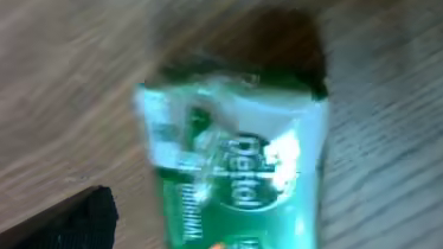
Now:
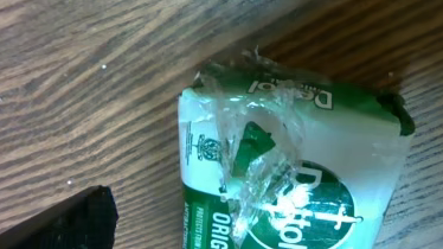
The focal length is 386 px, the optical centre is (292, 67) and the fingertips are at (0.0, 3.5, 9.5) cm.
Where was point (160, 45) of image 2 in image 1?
[120, 53]
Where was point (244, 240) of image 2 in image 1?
[210, 203]
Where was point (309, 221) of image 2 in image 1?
[257, 180]
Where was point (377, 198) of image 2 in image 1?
[307, 155]
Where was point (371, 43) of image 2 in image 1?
[293, 28]
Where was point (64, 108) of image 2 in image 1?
[53, 117]
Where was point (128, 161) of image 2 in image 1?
[114, 154]
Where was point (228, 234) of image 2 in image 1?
[196, 199]
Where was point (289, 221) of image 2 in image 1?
[240, 182]
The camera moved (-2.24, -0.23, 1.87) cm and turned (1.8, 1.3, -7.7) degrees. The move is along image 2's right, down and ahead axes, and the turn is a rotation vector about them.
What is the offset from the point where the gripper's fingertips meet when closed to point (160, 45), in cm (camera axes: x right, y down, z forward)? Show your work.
In image 1: (120, 53)
Lens distortion: small
Corrected for the turn = (120, 53) rotated by (-1.8, -1.3, 7.7) degrees = (112, 41)
Parallax in x = 112 - 160 = -48 px
Pixels from centre = 112 - 292 = -180 px
Depth = (focal length * move right - pixels from centre * move ahead) / parallax = (386 * (-2.24) - (-180) * 1.87) / (-48) = (-864.64 - (-336.6)) / (-48) = -528.04 / (-48) = 11.0 cm
Right of the camera = (x - centre x) * depth / focal length = (160 - 292) * 11.0 / 386 = -3.8 cm
Down from the camera = (y - centre y) * depth / focal length = (45 - 67) * 11.0 / 386 = -0.6 cm
Offset = (right, down, depth) - fingertips = (-3.8, -0.6, 11.0) - (0.0, 3.5, 9.5) = (-3.8, -4.1, 1.5) cm
Between the fingers? no
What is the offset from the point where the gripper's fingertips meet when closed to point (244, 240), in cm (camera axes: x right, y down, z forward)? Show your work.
In image 1: (210, 203)
Lens distortion: small
Corrected for the turn = (210, 203) rotated by (-1.8, -1.3, 7.7) degrees = (181, 204)
Parallax in x = 181 - 244 = -63 px
Pixels from centre = 181 - 292 = -111 px
Depth = (focal length * move right - pixels from centre * move ahead) / parallax = (386 * (-2.24) - (-111) * 1.87) / (-63) = (-864.64 - (-207.57)) / (-63) = -657.07 / (-63) = 10.4 cm
Right of the camera = (x - centre x) * depth / focal length = (244 - 292) * 10.4 / 386 = -1.3 cm
Down from the camera = (y - centre y) * depth / focal length = (240 - 67) * 10.4 / 386 = 4.7 cm
Offset = (right, down, depth) - fingertips = (-1.3, 4.7, 10.4) - (0.0, 3.5, 9.5) = (-1.3, 1.2, 0.9) cm
Between the fingers? maybe
